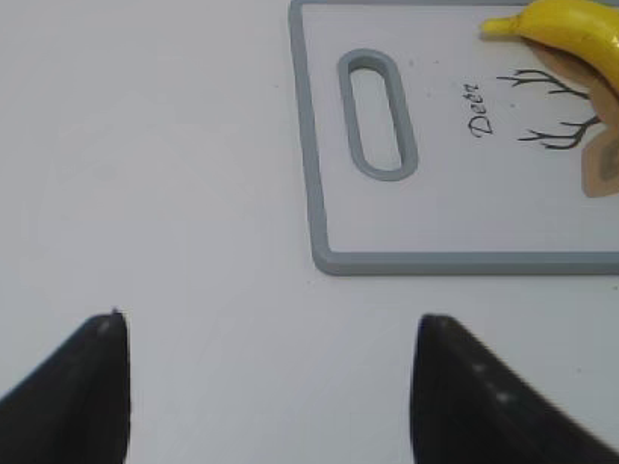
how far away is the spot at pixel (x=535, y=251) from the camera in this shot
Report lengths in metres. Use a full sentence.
The z-distance from the camera to the spot at pixel (x=535, y=251) is 0.413 metres.
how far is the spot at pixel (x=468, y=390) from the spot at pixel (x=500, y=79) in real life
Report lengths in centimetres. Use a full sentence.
Measured in 3D, the distance from the spot at pixel (x=500, y=79) to the spot at pixel (x=468, y=390) is 42.3 centimetres.
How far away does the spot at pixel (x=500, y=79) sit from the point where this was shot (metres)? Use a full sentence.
Looking through the camera, the spot at pixel (x=500, y=79) is about 0.488 metres away.
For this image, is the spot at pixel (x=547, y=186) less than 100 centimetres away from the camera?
yep
